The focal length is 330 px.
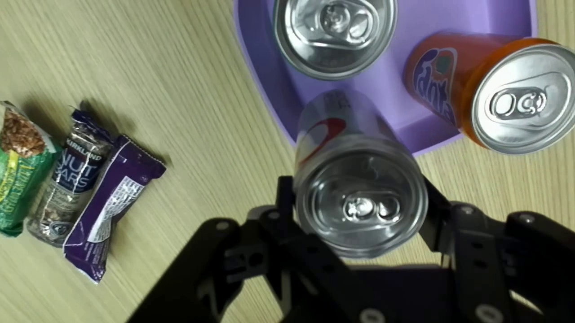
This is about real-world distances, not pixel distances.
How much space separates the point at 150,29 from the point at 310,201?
7.78 inches

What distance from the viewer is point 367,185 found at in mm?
139

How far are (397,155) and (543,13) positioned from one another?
0.199 m

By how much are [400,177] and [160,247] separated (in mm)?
274

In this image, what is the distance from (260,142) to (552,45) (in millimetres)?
200

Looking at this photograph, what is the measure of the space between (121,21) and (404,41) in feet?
0.700

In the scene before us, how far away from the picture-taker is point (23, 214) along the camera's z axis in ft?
0.992

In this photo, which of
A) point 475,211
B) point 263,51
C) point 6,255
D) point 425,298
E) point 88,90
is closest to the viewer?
point 425,298

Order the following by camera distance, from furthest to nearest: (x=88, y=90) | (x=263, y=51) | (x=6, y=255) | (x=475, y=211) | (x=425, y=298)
(x=6, y=255) → (x=88, y=90) → (x=263, y=51) → (x=475, y=211) → (x=425, y=298)

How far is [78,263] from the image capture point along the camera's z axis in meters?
0.313

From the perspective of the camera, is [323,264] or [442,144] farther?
[442,144]

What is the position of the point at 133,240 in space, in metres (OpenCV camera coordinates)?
(-0.156, 0.078, 0.329)

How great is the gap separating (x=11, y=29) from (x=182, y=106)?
0.458 feet

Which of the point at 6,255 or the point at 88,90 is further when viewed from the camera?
the point at 6,255

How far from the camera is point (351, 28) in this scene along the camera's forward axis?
149mm

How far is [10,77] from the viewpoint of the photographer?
269 mm

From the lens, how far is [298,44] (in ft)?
0.505

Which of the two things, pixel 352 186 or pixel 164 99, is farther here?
pixel 164 99

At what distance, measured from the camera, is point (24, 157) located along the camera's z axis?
26.8 centimetres

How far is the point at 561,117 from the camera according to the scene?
0.504 feet

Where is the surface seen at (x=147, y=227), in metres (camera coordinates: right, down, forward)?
(-0.139, 0.064, 0.322)

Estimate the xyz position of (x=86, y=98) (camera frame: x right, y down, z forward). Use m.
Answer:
(-0.168, -0.053, 0.274)

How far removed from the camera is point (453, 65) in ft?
0.594
